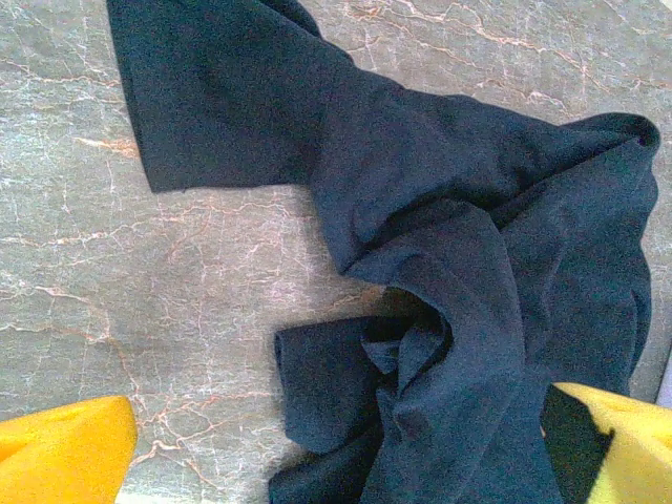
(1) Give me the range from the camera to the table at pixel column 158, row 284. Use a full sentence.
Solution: From where the picture was taken, the table at pixel column 158, row 284 is about 22.4 centimetres away.
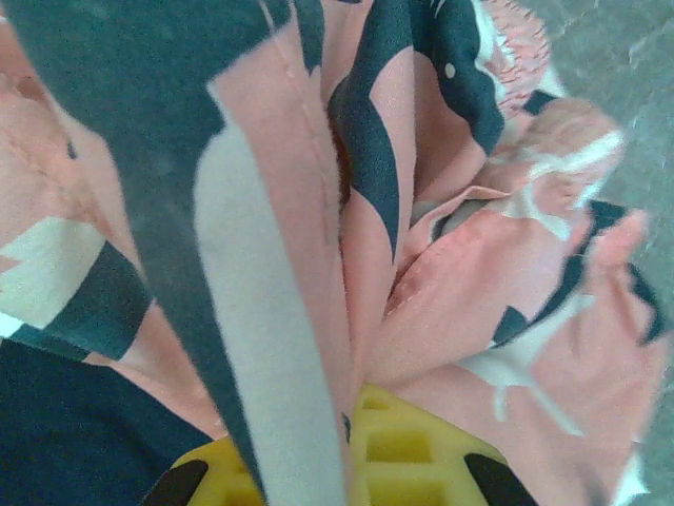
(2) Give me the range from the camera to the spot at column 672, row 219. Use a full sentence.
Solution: From where the picture was taken, the spot at column 672, row 219 is about 23.1 centimetres away.
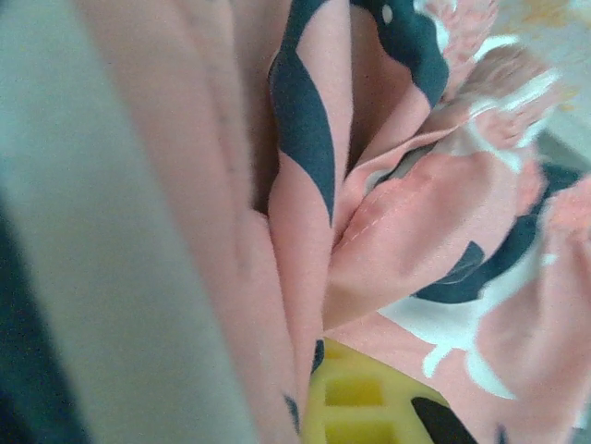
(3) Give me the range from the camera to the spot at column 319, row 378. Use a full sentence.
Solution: From where the picture was taken, the spot at column 319, row 378 is about 7.1 centimetres away.
